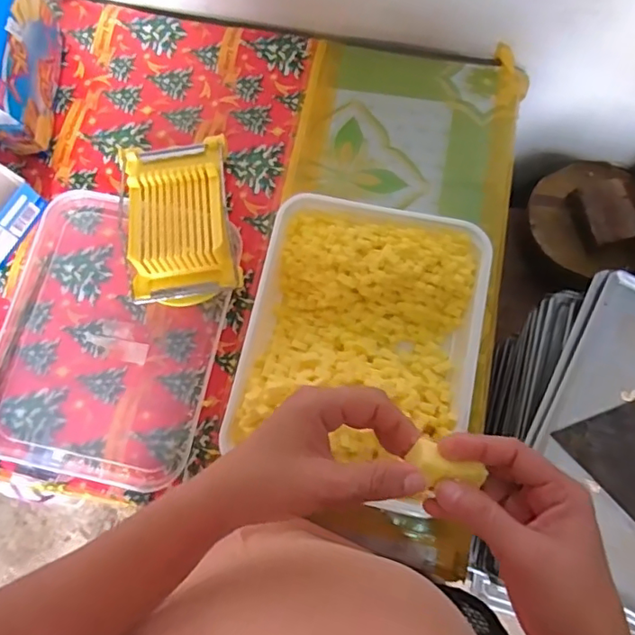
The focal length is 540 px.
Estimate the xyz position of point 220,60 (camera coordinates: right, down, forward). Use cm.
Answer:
(-12.6, -33.2, 68.7)

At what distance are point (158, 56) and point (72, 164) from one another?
0.18 metres

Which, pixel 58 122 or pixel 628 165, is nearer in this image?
pixel 58 122

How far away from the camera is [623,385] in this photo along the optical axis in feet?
1.94

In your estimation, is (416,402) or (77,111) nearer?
(416,402)

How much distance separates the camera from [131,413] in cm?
58.4

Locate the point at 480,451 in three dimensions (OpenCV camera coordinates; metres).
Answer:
(0.094, 0.077, 0.314)

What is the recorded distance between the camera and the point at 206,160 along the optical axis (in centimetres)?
61.7

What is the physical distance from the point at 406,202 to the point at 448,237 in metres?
0.09

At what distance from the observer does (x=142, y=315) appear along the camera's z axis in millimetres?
610

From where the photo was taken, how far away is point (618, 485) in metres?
0.57

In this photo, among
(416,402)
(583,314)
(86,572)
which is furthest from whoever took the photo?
(583,314)

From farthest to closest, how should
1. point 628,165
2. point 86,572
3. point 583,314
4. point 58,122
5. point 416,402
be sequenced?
point 628,165 → point 58,122 → point 583,314 → point 416,402 → point 86,572

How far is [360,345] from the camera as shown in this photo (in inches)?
22.60

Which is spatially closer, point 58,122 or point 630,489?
point 630,489

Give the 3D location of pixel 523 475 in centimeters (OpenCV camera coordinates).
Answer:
(11.7, 8.9, 31.0)

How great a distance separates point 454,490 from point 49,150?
0.62 meters

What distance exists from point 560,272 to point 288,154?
493 millimetres

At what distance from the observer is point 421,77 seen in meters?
0.68

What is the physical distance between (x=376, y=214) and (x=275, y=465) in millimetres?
343

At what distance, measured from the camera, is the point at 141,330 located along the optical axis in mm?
607

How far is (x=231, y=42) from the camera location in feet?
2.28

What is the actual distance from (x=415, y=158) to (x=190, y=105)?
290 mm
